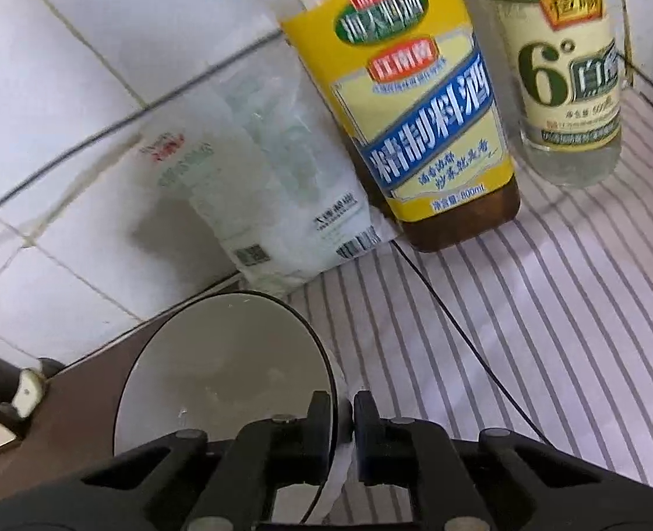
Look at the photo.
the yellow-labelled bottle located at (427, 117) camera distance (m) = 0.186
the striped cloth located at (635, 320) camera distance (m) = 0.177
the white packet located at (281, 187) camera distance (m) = 0.241
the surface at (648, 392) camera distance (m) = 0.155
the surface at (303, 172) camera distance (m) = 0.240
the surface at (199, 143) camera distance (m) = 0.230
